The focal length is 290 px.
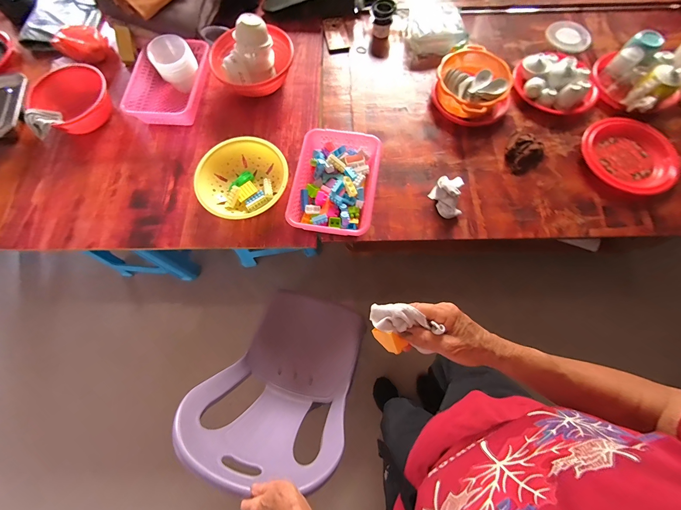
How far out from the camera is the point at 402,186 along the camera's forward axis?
0.847 meters

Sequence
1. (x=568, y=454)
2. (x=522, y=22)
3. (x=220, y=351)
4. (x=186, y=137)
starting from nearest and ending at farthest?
(x=568, y=454)
(x=186, y=137)
(x=522, y=22)
(x=220, y=351)

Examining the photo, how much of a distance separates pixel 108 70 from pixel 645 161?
177.6cm

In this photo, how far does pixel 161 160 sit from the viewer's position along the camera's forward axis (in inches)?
35.35

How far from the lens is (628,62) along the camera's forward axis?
85.6 centimetres

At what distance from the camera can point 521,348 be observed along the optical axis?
0.336m

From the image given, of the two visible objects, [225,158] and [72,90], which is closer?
[225,158]

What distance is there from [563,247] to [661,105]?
26.11 inches

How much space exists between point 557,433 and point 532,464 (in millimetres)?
38

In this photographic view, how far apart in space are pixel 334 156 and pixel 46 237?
0.839 metres

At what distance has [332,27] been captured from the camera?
103.5cm

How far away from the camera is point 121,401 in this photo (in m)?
1.374

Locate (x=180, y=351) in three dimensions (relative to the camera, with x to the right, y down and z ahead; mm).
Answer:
(-868, 524, 1580)

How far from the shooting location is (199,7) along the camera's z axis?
3.099ft

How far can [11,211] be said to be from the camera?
86.6 centimetres

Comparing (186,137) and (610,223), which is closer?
(610,223)

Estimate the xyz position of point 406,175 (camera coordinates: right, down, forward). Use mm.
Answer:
(194, -233, 858)

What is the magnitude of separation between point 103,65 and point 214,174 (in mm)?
671

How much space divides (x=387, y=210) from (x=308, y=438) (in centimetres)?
60.0

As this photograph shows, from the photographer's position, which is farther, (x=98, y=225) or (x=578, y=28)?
(x=578, y=28)

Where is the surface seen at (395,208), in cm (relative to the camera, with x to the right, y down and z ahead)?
(15.5, -13.2, 82.2)

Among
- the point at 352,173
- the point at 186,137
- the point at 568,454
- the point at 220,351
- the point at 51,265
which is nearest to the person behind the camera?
the point at 568,454

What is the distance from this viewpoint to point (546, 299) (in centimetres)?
155.1
